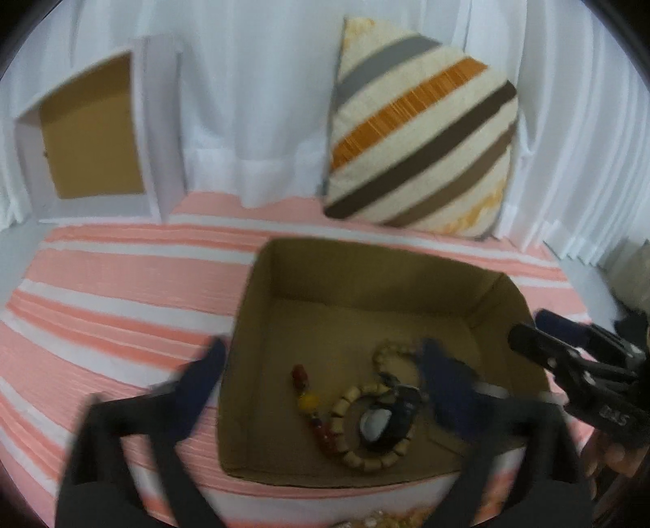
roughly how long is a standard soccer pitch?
About 105 metres
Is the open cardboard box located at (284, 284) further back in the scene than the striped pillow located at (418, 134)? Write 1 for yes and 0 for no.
0
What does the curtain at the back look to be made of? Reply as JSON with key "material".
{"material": "fabric"}
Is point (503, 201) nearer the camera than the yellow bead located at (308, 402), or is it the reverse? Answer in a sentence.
Of point (503, 201) and the yellow bead located at (308, 402), the shallower in depth is the yellow bead located at (308, 402).
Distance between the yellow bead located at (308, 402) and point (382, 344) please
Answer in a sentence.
Between the yellow bead located at (308, 402) and point (382, 344), the distance is 11.0 cm.
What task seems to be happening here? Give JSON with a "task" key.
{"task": "picking up or placing items in a box with a gripper"}
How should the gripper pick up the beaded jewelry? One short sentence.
Pinch it gently and lift slowly so the strand doesn't snag or snap.
